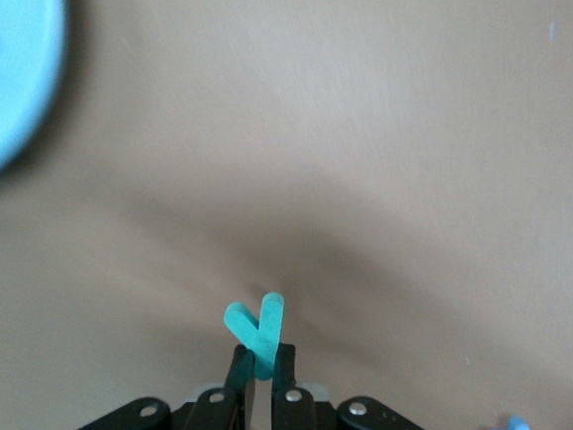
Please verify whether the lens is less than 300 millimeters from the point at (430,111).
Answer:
yes
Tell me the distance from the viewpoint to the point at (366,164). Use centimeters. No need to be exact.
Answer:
Around 20 centimeters.
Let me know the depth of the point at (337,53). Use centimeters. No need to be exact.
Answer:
The point at (337,53) sits about 19 centimeters away.
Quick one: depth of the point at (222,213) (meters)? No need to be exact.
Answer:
I'd say 0.21 meters.
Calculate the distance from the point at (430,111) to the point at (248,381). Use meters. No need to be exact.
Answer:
Roughly 0.15 meters.
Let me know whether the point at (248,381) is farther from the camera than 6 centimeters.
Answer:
yes
